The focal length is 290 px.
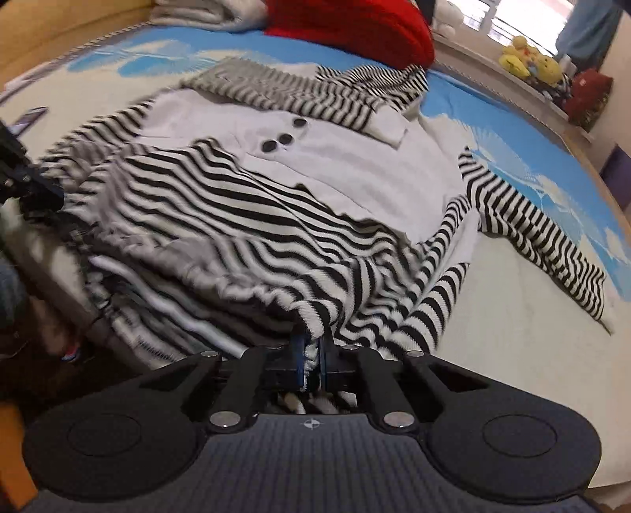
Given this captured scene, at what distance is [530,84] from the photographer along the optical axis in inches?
37.32

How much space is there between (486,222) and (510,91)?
1.18 m

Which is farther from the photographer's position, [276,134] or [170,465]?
[276,134]

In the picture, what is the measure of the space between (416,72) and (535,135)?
1.990ft

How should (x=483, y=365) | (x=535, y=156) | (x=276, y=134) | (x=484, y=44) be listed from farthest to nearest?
1. (x=484, y=44)
2. (x=535, y=156)
3. (x=276, y=134)
4. (x=483, y=365)

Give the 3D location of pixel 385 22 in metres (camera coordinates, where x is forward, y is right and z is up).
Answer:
(0.625, 0.212, 0.722)

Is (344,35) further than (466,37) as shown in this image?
No

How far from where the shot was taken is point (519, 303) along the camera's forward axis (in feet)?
1.03

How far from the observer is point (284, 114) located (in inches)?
15.36

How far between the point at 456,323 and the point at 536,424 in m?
0.26

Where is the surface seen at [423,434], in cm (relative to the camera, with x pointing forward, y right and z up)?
(5.3, 2.4, -3.6)

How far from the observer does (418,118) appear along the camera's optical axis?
54.7 cm

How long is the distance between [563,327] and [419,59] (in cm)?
84.1

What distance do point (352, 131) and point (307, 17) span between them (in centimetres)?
62.9

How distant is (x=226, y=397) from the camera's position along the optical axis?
65 mm

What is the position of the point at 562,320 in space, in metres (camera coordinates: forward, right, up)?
(0.309, 0.361, -0.076)

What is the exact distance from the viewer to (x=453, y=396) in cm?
6.2

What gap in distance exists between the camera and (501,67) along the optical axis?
0.92 m

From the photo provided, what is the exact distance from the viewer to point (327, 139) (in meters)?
0.37

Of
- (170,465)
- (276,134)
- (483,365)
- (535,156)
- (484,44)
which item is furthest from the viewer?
(484,44)

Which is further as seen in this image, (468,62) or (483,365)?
(468,62)

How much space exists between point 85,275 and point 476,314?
1.328 feet

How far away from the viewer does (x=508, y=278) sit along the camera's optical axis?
13.24 inches
